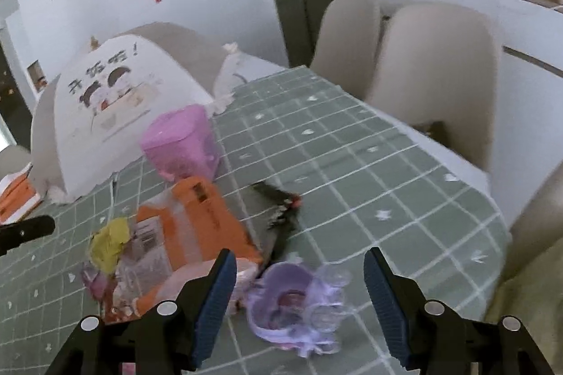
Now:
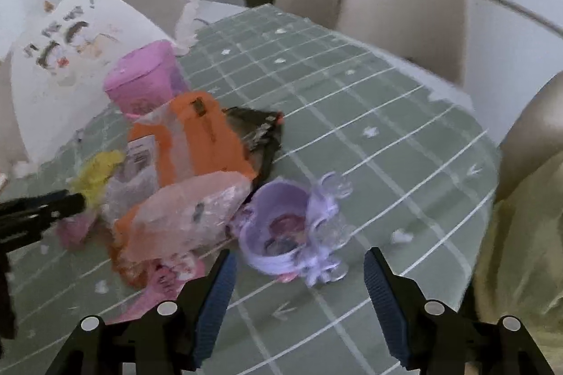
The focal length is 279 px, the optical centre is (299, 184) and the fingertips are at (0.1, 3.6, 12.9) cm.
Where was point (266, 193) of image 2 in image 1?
[275, 271]
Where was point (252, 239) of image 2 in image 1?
[260, 309]
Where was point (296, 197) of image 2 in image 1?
[303, 277]
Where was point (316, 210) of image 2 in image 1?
[315, 294]
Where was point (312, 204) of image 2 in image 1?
[312, 289]
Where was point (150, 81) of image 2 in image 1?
[183, 146]
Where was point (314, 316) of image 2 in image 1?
out of view
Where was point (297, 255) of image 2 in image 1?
[294, 332]
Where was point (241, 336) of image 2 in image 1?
out of view
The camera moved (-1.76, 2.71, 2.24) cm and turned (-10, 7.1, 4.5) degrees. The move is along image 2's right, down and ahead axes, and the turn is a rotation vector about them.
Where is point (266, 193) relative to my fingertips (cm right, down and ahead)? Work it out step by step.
Match in image 1: (275, 271)
Lens distortion: too large to triangulate
Depth by eye ≈ 19.1 cm
Right of the camera = (x − centre x) × depth ÷ focal length = (266 − 299) × 19.1 ÷ 279 = -2.3 cm
Down from the camera = (y − centre y) × depth ÷ focal length = (193 − 184) × 19.1 ÷ 279 = 0.6 cm
From the fingertips = (right, down, depth) − fingertips = (-2.3, 0.6, 19.1) − (0.1, 3.6, 12.9) = (-2.4, -3.0, 6.2) cm
Would the fingertips close on that exact spot? no
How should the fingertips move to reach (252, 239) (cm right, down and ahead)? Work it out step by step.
Match in image 1: (260, 309)
Lens distortion: too large to triangulate
Depth by eye ≈ 17.9 cm
Right of the camera = (x − centre x) × depth ÷ focal length = (252 − 299) × 17.9 ÷ 279 = -3.0 cm
Down from the camera = (y − centre y) × depth ÷ focal length = (239 − 184) × 17.9 ÷ 279 = 3.5 cm
From the fingertips = (right, down, depth) − fingertips = (-3.0, 3.5, 17.9) − (0.1, 3.6, 12.9) = (-3.1, -0.1, 5.0) cm
Would the fingertips close on that exact spot? no
